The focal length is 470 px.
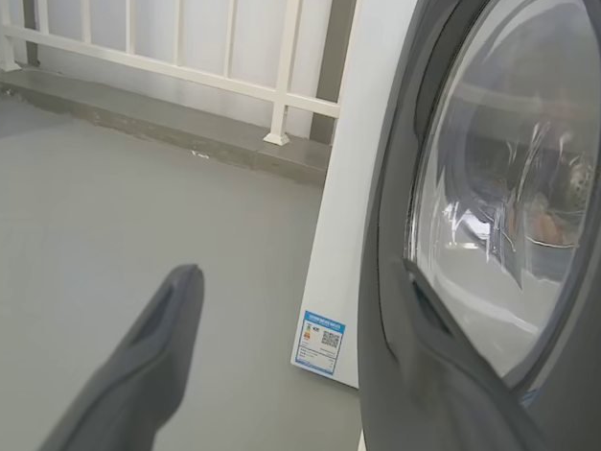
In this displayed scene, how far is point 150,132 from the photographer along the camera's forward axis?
136.0 cm

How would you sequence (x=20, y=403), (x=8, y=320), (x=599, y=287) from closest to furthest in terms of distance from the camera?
(x=599, y=287) < (x=20, y=403) < (x=8, y=320)

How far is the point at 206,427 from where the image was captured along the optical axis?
0.631 metres

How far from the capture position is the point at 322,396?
2.328 feet

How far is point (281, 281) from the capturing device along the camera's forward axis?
0.919 meters

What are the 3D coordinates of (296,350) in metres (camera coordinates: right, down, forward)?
(-0.005, 0.187, 0.709)

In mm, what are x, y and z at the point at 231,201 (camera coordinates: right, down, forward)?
(-171, -61, 1162)

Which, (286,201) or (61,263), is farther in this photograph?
(286,201)

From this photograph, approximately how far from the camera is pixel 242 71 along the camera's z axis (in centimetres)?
131.1

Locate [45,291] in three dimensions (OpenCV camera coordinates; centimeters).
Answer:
(-42.8, 11.1, 79.1)

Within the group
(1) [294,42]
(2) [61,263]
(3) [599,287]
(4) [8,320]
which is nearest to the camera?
(3) [599,287]

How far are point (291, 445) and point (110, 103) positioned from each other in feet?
3.863

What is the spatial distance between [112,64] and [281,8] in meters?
0.633

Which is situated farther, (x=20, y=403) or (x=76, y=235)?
(x=76, y=235)

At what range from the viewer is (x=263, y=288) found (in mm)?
891

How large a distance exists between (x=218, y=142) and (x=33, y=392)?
81.8 cm

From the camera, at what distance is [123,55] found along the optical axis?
52.83 inches

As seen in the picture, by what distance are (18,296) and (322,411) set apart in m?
0.524

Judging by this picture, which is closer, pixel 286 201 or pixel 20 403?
pixel 20 403

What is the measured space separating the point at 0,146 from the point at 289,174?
0.772m

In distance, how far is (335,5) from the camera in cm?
120.6

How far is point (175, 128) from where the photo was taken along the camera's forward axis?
1.328 m

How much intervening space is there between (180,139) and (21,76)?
643 mm
